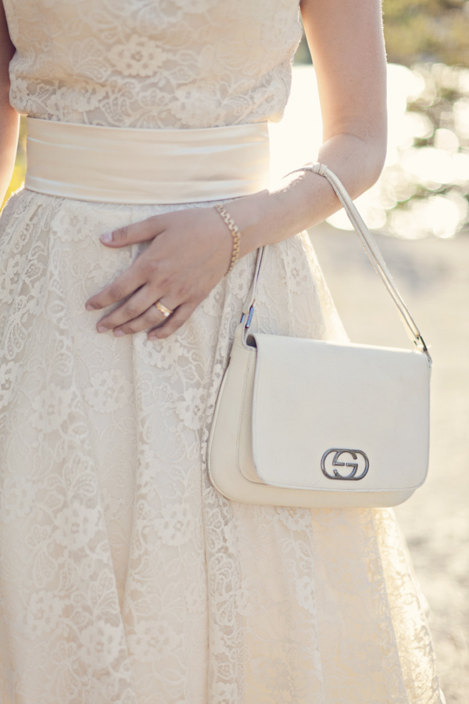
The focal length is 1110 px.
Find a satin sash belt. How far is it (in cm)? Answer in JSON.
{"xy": [144, 162], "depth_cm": 115.5}
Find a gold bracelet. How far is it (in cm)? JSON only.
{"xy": [233, 235], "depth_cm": 116.1}
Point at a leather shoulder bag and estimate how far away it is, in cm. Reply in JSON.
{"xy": [322, 411], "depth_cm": 120.3}
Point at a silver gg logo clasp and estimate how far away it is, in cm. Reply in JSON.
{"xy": [339, 464], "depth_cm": 120.2}
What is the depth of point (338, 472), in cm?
120.0
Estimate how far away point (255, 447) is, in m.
1.152
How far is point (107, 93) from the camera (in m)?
1.140
